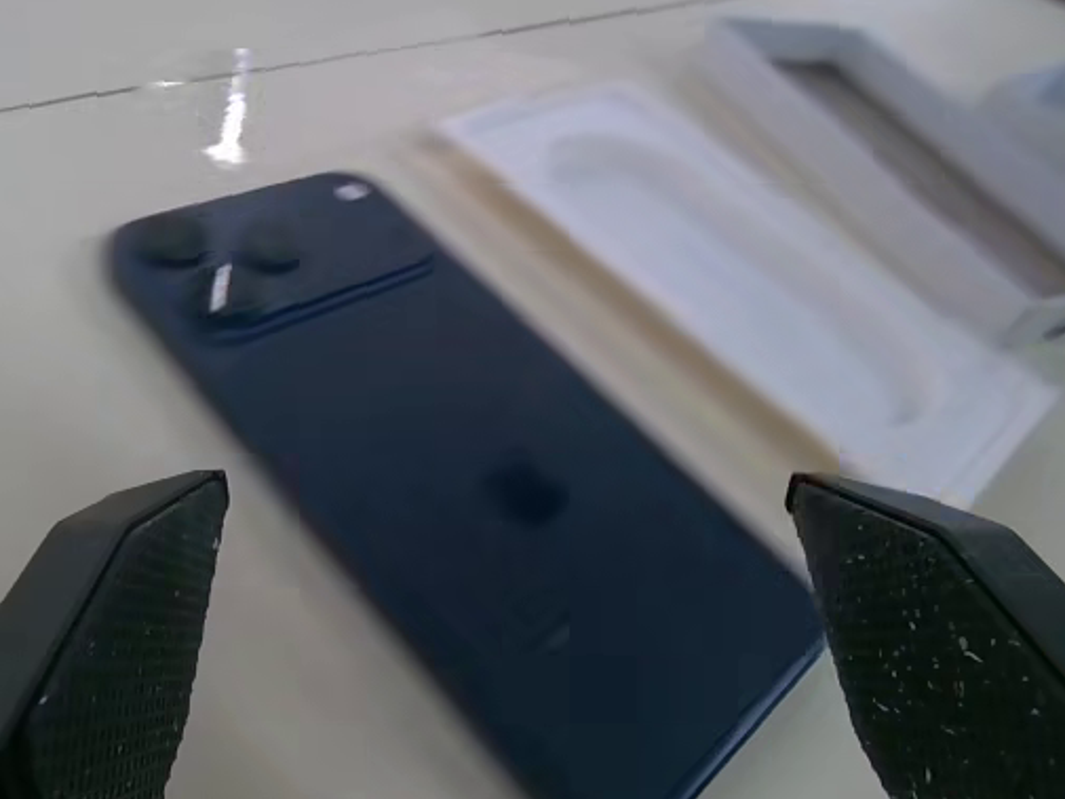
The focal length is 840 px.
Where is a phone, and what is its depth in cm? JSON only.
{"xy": [599, 618], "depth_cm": 15.0}
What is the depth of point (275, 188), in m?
0.209
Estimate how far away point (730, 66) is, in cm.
34.4
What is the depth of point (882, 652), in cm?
8.3
